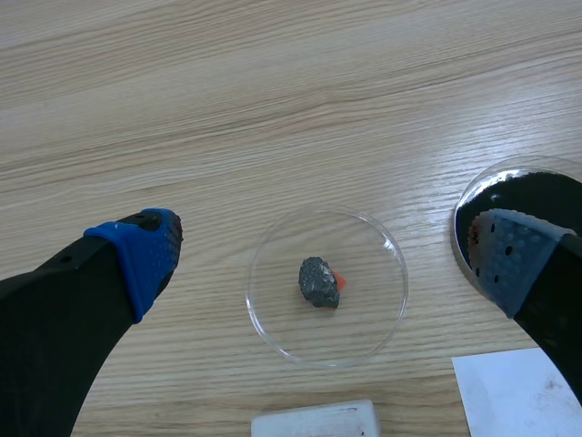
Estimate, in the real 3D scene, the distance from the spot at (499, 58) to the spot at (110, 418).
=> 13.1 inches.
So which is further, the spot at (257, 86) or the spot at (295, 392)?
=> The spot at (257, 86).
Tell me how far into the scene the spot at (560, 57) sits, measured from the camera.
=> 9.0 inches.
